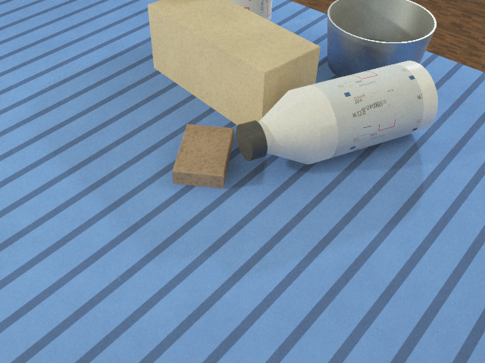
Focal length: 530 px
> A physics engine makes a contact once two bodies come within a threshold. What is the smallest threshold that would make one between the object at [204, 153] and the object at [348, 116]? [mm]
10 mm
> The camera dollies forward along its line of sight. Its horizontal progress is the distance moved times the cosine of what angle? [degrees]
43°
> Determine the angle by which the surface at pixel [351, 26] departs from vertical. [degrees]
8°
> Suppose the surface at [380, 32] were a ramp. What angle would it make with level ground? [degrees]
82°
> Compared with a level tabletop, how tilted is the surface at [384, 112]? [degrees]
60°
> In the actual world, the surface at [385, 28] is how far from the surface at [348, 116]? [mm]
222 mm
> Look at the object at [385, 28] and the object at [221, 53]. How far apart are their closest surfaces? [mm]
60 mm
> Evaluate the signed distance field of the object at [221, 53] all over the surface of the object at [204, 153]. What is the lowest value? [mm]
17 mm
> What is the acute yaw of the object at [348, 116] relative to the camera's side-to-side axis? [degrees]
25°
